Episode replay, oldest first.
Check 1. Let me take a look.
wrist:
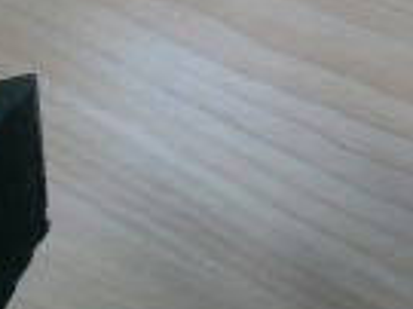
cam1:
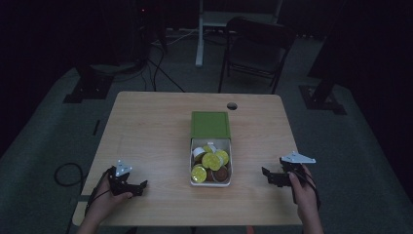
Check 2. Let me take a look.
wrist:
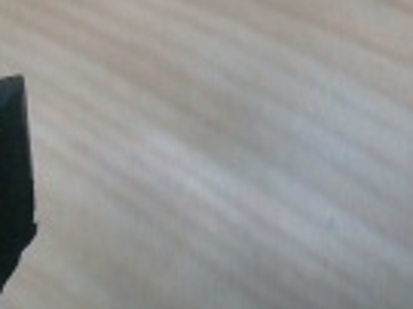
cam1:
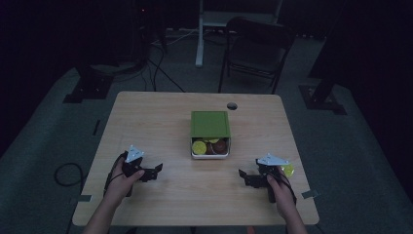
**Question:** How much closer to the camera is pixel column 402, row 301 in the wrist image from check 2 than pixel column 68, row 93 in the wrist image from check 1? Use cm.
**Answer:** 6.5 centimetres

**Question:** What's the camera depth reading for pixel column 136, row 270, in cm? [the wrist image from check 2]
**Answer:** About 13.8 centimetres

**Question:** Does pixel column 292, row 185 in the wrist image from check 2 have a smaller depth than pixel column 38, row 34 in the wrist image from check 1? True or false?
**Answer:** True

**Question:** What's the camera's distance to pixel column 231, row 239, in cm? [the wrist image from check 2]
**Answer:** About 13.9 centimetres

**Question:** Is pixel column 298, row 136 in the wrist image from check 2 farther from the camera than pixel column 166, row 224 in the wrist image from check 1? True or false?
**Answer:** False

